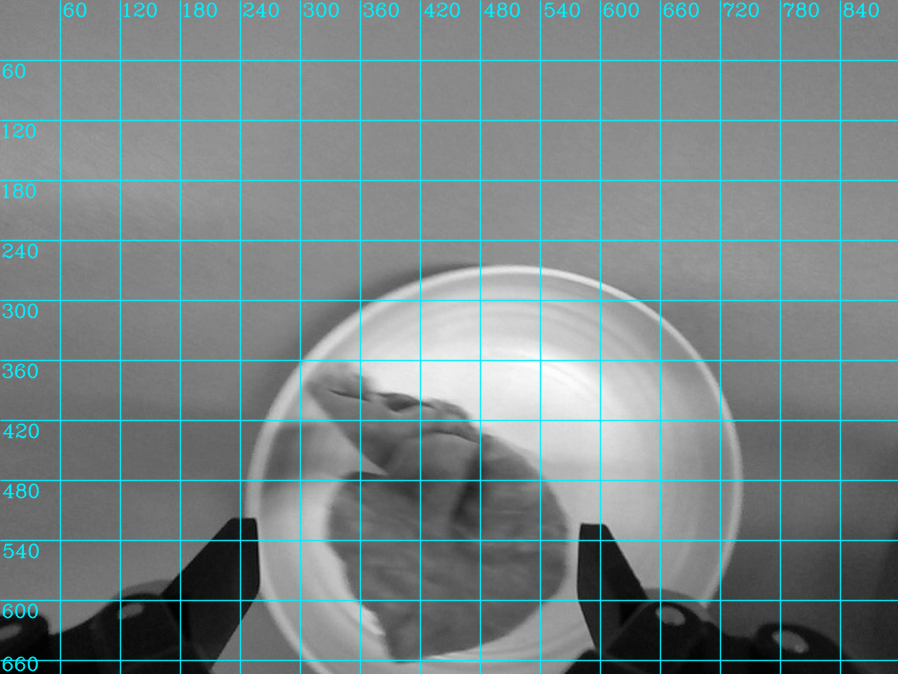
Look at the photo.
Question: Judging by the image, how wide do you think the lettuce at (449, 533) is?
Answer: About 8.7 centimeters.

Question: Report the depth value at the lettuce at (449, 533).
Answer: Maybe 22.5 centimeters.

